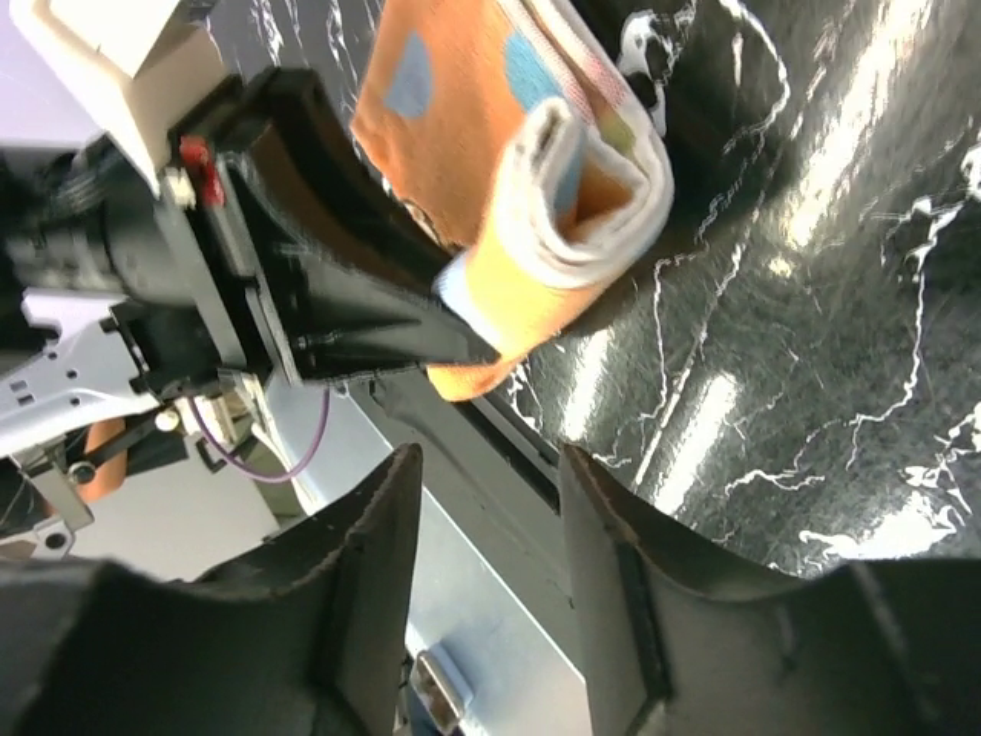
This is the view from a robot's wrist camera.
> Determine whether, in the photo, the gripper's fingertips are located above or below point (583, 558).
above
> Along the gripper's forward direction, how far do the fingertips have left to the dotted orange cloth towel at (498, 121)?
0.130 m
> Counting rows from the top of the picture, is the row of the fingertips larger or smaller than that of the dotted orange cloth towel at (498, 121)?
larger
